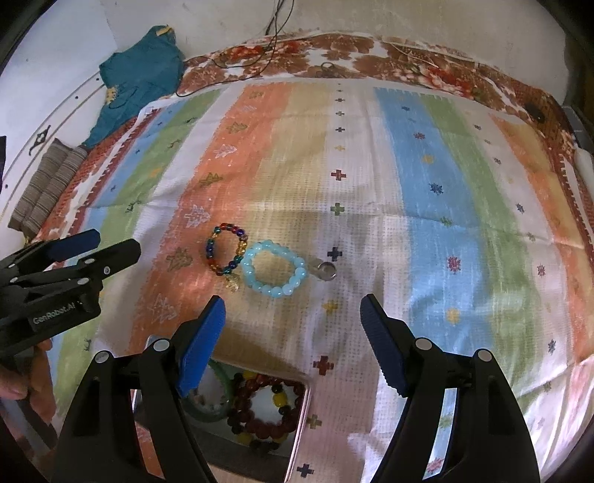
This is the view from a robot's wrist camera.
Relative to the camera, the metal tin at (297, 420) sits at a depth of 16.3 cm.
The 3D distance between the surface at (397, 376) and the metal tin at (297, 420) comes to 15.2 cm.
From the lens, the surface at (164, 251) is about 27.1 cm away.
The depth at the surface at (279, 118) is 38.3 cm.
Measured point to point, the surface at (279, 118) and the surface at (164, 251) are 30.6 cm apart.
